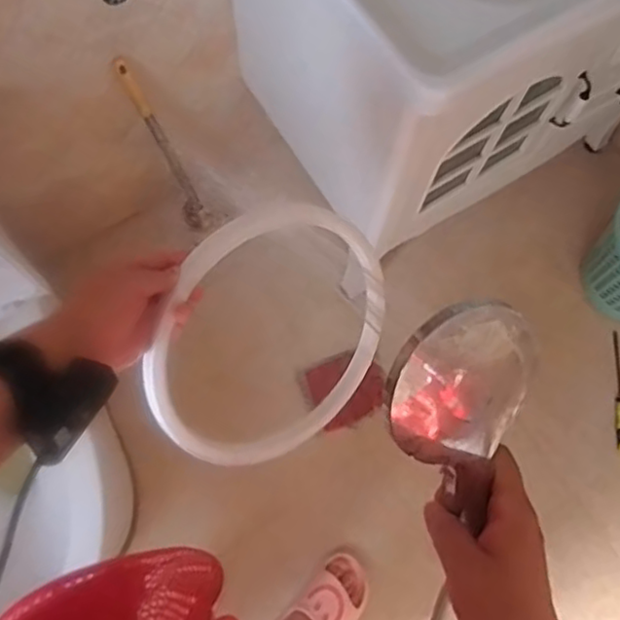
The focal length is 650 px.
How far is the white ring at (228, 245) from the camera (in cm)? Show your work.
Endpoints: (262, 205), (262, 464)
Physical size: about 26.0 cm
Size in pixels = 464 - 205 = 259 px
Distance from the camera = focal length * physical size / size in pixels = 650 * 26.0 / 259 = 65.3 cm
